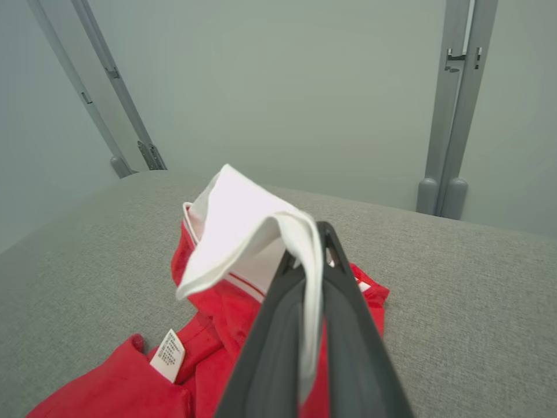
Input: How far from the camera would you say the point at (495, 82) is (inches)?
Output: Estimated at 17.7in.
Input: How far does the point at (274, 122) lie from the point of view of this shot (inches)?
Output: I'd say 29.1in.
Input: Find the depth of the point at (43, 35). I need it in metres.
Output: Roughly 0.808m.
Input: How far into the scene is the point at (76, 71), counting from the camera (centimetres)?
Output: 90.3cm or so.
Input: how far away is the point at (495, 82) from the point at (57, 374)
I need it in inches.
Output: It's about 27.5in.
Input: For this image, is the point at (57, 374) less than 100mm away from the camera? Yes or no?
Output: no
